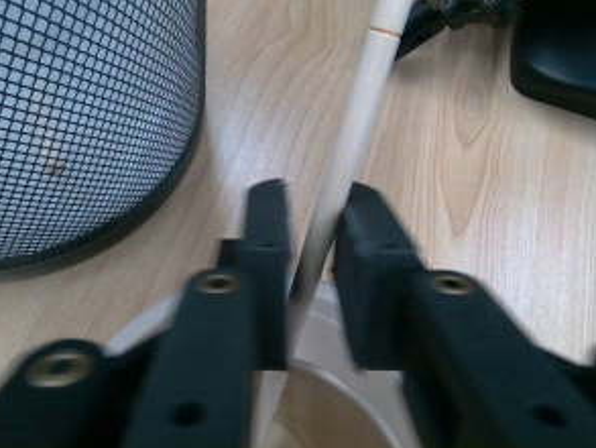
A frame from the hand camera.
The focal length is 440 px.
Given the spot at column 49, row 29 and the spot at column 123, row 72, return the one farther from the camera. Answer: the spot at column 123, row 72
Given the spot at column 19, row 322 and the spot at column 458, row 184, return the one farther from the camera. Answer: the spot at column 458, row 184
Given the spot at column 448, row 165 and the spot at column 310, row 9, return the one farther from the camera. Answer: the spot at column 310, row 9
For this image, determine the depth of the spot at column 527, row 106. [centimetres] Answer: approximately 26.8 cm
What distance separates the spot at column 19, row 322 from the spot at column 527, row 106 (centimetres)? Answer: approximately 29.3 cm
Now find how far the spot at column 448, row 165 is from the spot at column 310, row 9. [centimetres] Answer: approximately 13.8 cm
